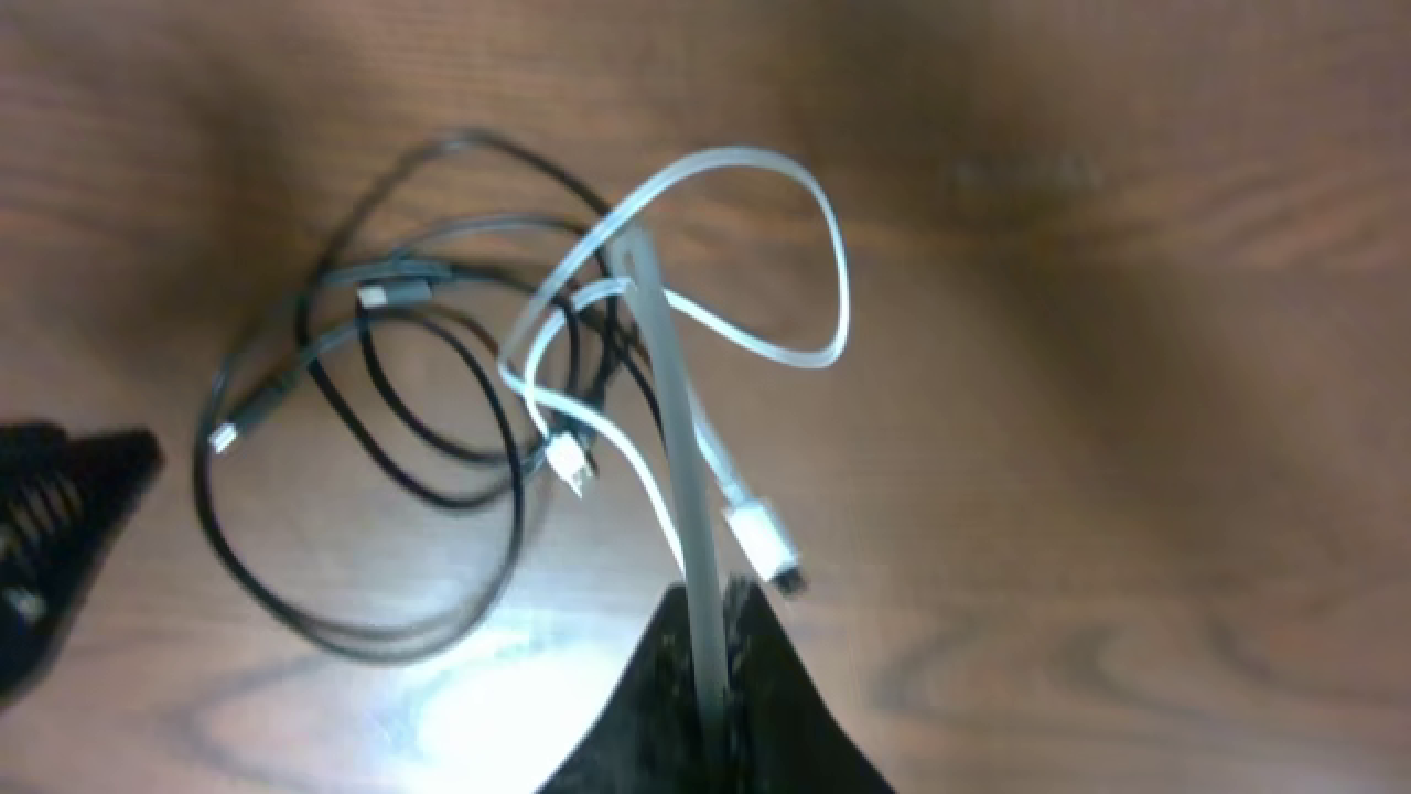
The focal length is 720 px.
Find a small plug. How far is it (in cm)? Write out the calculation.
Position in the image: (565, 453)
Opposite edges: (552, 437), (588, 484)
Size in the image = √((588 − 552)² + (484 − 437)²) = 59 px
Actual size ≈ 2.8 cm
Distance = focal length × actual size / size in the image = 720 × 2.8 / 59 = 34.2 cm
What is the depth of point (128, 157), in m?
0.327
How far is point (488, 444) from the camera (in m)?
0.337
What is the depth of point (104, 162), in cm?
32.7
